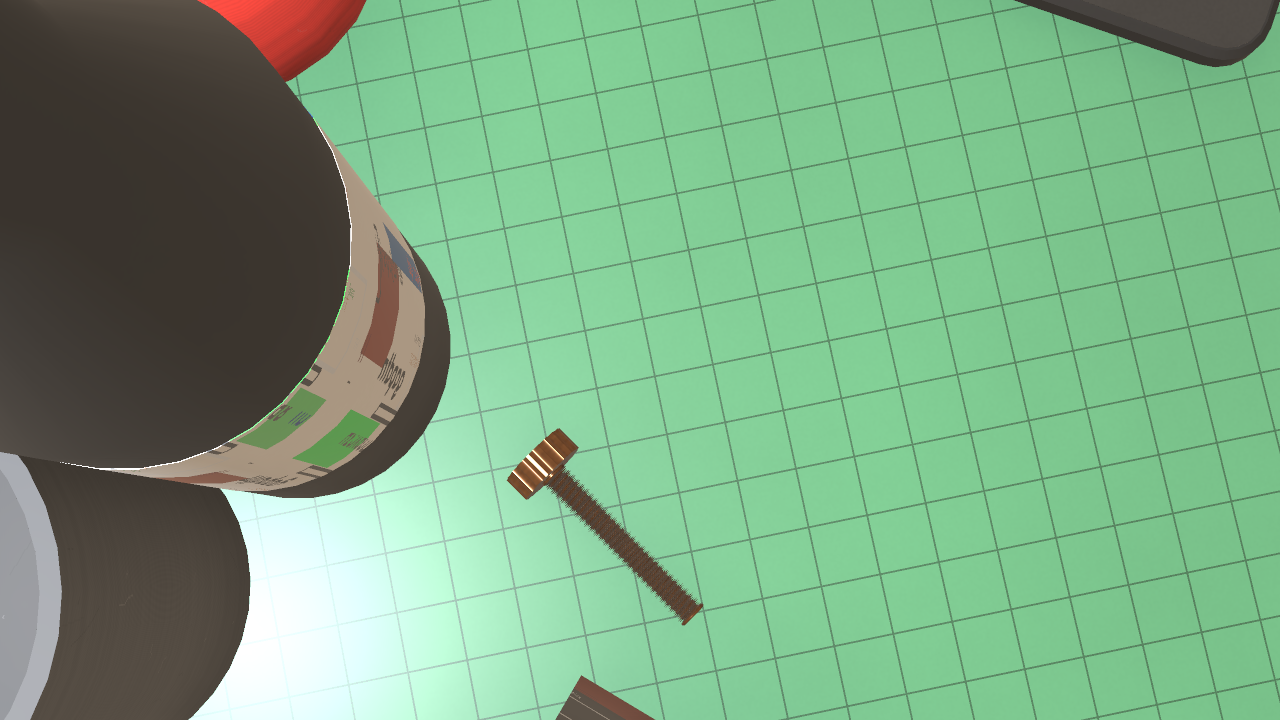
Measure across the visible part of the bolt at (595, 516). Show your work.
Actual span ≈ 4.4 cm
Opposite edges: (531, 452), (694, 615)
Span in the image = √((694 - 531)² + (615 - 452)²) = 231 px
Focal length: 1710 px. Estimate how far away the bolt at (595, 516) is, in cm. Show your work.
Distance = focal length × actual span / span in the image = 1710 × 4.4 / 231 = 32.6 cm
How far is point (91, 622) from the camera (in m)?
0.242
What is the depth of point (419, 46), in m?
0.350
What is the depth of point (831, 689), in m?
0.334
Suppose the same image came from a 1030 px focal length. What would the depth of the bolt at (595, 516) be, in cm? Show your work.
Distance = focal length × actual span / span in the image = 1030 × 4.4 / 231 = 19.6 cm
